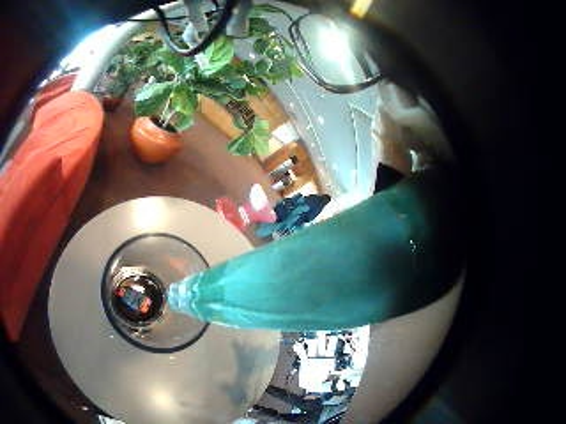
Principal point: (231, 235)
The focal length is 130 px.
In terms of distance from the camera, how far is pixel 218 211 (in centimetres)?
130.8

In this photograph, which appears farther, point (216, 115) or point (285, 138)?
point (285, 138)

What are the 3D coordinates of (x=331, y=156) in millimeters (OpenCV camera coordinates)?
(3563, -2800, 3504)

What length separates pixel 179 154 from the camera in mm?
1893

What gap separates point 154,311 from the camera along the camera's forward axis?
8.36 inches

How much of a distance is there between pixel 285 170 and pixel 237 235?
662.1 centimetres

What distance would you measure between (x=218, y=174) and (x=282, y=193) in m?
4.823

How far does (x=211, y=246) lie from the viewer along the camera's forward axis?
520mm

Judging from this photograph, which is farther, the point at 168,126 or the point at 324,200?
the point at 324,200

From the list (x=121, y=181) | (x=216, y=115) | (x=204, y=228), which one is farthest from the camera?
(x=216, y=115)

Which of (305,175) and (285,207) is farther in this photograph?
(305,175)

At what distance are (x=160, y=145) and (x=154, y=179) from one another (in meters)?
0.388

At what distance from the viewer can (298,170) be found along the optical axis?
18.349 ft

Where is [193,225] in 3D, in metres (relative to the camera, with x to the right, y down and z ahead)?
(-0.144, -0.038, 0.502)

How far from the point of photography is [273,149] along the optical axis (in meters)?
5.559

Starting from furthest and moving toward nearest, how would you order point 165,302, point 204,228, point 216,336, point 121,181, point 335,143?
point 335,143 > point 121,181 > point 204,228 > point 216,336 > point 165,302

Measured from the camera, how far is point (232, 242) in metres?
0.628

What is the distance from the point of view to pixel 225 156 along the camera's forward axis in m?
3.447

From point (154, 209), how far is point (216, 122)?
6.023m

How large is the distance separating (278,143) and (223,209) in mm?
6123

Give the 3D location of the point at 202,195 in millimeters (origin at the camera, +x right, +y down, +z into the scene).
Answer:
(-416, -586, 1870)

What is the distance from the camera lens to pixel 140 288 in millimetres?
204

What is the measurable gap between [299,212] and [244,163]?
331.0cm
